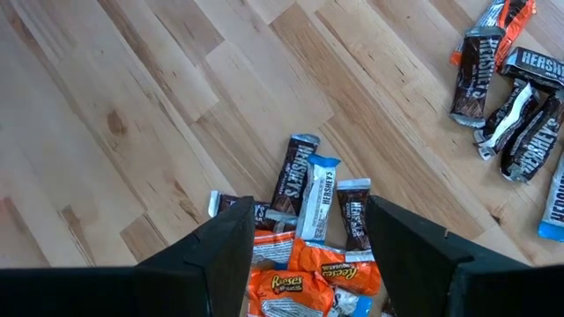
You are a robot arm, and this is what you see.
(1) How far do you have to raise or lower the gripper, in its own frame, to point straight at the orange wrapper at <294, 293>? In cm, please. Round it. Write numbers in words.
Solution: down by fourteen centimetres
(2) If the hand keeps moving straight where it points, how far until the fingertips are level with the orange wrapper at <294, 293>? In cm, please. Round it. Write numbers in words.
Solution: ten centimetres
